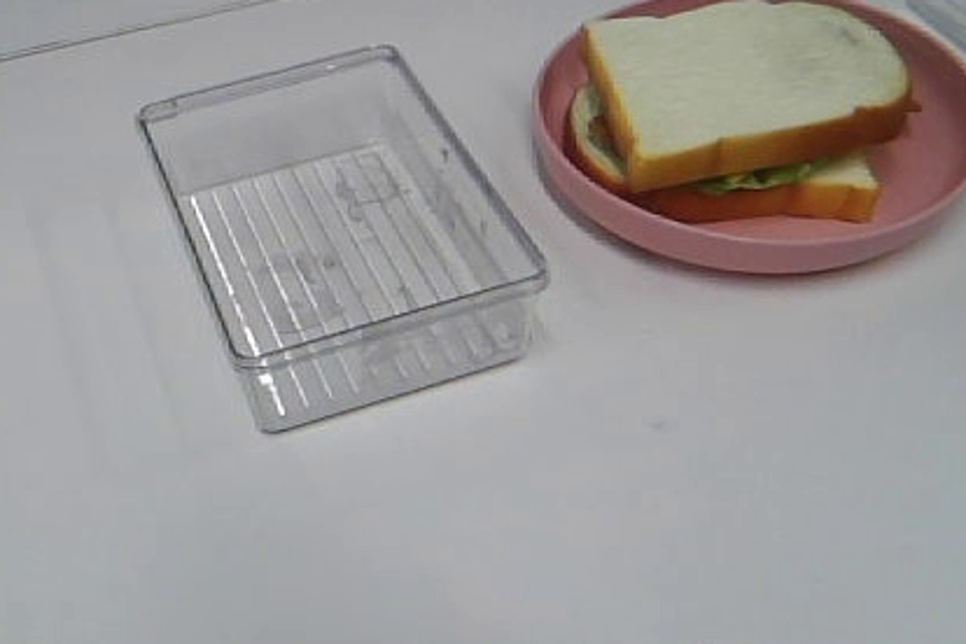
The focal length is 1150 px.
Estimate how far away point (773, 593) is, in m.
0.412
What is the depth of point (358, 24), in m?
0.683
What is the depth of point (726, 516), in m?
0.435
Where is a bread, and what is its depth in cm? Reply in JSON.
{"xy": [724, 87], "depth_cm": 52.1}
